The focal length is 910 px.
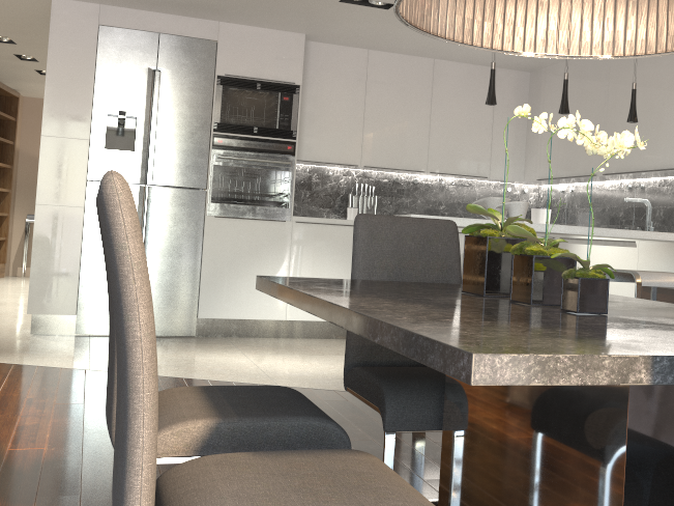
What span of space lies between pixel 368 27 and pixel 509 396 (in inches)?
214

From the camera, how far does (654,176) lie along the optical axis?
669cm

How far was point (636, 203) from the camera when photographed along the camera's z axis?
7046 millimetres

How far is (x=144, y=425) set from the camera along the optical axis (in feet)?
4.21

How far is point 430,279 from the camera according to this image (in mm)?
3055

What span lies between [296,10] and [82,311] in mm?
2765

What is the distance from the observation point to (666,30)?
80.1 inches

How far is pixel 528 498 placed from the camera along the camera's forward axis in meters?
1.94

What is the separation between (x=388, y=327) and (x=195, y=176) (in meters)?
6.07

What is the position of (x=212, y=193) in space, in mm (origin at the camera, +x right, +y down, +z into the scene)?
(-968, -476, 7406)

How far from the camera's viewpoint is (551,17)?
202 centimetres

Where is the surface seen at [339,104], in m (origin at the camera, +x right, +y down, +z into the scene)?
(0.02, -1.28, 7.88)

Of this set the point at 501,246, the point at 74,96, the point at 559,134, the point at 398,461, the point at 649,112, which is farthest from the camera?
the point at 74,96

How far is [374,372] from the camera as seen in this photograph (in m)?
2.73

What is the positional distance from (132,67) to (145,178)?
853 mm

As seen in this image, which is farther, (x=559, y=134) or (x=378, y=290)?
(x=378, y=290)

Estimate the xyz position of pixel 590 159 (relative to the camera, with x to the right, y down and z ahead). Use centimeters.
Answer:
(204, -75, 715)

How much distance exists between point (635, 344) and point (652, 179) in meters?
5.92

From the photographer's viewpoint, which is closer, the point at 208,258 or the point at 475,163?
the point at 208,258

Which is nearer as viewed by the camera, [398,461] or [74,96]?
[398,461]

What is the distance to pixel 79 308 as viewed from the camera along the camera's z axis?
23.6 ft

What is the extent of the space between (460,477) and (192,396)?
2.27 ft

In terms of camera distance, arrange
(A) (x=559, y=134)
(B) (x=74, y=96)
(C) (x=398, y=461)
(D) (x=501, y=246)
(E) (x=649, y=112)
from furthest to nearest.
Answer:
(B) (x=74, y=96) > (E) (x=649, y=112) > (C) (x=398, y=461) > (D) (x=501, y=246) > (A) (x=559, y=134)
